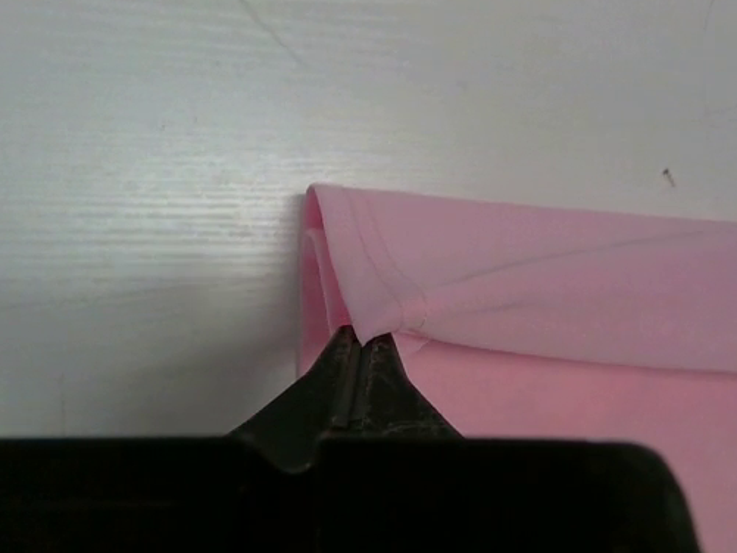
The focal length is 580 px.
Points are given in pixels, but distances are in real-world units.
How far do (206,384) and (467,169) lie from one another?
5.05 inches

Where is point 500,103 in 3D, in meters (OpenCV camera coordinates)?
(0.054, -0.071, 0.235)

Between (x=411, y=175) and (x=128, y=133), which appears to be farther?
(x=411, y=175)

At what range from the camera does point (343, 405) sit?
0.306 ft

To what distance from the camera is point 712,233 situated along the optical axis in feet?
0.86

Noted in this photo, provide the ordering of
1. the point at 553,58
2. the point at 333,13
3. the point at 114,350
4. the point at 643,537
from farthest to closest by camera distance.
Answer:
the point at 553,58 > the point at 333,13 > the point at 114,350 > the point at 643,537

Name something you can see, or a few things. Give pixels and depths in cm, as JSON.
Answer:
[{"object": "hem", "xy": [364, 336], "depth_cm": 13.7}]

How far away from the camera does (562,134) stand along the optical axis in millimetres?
244

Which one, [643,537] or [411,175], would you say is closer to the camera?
[643,537]

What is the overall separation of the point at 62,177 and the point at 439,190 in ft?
0.44

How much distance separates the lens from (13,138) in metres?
0.18

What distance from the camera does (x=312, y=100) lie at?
0.698ft

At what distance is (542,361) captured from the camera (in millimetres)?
233

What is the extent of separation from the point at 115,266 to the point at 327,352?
0.10m

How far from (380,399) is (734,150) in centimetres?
26.2

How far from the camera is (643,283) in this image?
247 mm

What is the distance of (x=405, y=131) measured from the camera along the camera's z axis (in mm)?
223

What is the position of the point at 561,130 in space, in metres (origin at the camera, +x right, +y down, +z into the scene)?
(0.082, -0.062, 0.244)
